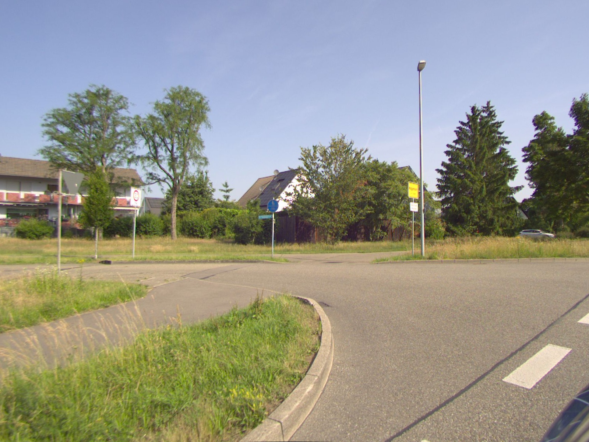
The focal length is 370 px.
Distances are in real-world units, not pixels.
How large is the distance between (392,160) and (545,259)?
61.8 ft

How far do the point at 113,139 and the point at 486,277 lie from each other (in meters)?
34.3

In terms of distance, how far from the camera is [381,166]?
104ft

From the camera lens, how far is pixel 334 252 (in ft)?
74.8

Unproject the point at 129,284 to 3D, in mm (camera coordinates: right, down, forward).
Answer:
(-3853, 1434, 8546)

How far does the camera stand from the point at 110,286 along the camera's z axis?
848 centimetres

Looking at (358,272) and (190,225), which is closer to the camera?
(358,272)

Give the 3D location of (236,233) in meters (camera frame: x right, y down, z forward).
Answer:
(-4.67, 0.95, 29.49)

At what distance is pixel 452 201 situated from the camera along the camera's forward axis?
4266 cm

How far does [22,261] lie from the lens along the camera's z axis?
709 inches

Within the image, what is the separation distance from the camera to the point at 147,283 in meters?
9.29

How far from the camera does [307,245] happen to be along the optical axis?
986 inches

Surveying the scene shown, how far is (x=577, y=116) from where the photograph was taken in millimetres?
24318

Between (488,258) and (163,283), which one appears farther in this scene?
(488,258)

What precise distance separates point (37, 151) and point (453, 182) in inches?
1665

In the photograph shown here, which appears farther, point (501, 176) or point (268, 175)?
point (268, 175)

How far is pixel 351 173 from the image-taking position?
26.8 meters

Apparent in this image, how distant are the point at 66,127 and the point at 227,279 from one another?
3103cm

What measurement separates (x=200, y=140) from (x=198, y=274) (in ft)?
82.9

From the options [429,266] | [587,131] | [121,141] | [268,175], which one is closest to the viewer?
[429,266]

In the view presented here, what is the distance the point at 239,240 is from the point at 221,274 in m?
17.5

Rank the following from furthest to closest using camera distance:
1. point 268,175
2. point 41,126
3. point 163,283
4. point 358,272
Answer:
1. point 268,175
2. point 41,126
3. point 358,272
4. point 163,283

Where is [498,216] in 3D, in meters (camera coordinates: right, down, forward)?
(21.14, -0.44, 37.90)
